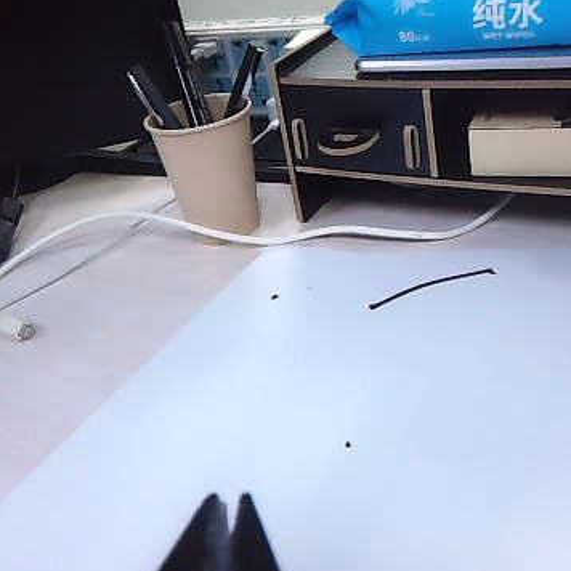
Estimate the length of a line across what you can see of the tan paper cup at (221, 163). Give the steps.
Actual size ≈ 6.0 cm
Opposite edges: (166, 169), (252, 161)
Size in the image = sqrt((252 - 166)^2 + (169 - 161)^2) = 86 px
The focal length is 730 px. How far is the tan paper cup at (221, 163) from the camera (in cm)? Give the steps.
Distance = focal length * actual size / size in the image = 730 * 6.0 / 86 = 50.9 cm
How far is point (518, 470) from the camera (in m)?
0.30
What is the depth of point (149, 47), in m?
0.58
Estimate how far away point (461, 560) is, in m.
0.27
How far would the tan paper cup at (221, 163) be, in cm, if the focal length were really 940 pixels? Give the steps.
Distance = focal length * actual size / size in the image = 940 * 6.0 / 86 = 65.6 cm
